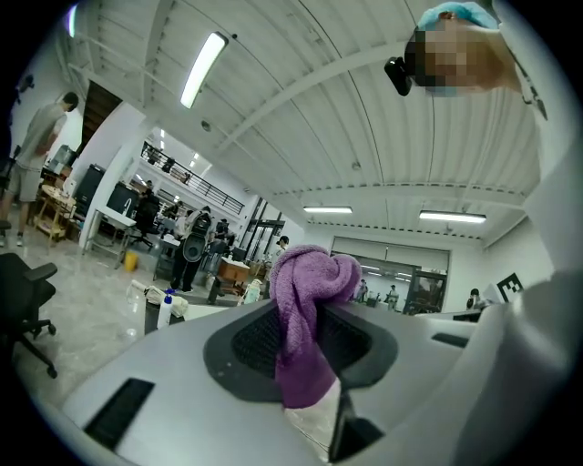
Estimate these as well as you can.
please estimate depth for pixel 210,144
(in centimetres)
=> It's about 235.9 cm away.
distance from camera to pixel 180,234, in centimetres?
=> Close to 240.3 cm.
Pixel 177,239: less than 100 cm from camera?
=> No.
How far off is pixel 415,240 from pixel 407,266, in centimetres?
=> roughly 72.9 cm
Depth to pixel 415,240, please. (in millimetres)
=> 2937 mm from the camera.
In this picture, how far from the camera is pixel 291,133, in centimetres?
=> Depth: 174.6 cm.
